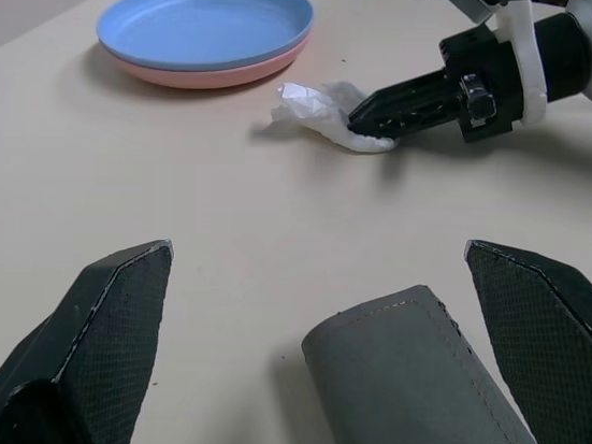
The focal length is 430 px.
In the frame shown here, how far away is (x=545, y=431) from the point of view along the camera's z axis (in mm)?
75

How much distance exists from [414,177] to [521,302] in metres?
0.194

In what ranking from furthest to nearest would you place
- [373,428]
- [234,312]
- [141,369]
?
[234,312] → [373,428] → [141,369]

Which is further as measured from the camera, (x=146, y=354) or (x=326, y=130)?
(x=326, y=130)

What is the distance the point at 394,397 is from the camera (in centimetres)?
14.1

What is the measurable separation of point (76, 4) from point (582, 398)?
2.048 feet

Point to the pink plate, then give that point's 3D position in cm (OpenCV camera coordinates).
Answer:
(203,71), at (-7.3, -11.8, 32.9)

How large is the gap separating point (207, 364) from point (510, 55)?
0.757 feet

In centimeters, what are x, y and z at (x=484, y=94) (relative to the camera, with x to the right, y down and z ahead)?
(10.4, -7.1, 23.8)

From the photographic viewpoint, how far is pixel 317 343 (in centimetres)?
15.8

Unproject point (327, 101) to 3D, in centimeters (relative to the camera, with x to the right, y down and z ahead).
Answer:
(2.1, -8.3, 29.1)

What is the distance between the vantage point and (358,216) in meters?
0.246

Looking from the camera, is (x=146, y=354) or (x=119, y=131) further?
(x=119, y=131)

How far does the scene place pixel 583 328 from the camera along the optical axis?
0.213 ft

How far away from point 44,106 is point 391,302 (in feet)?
1.075

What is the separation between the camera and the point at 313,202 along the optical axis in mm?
255

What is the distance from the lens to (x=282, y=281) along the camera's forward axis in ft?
0.705

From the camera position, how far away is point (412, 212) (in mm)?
248
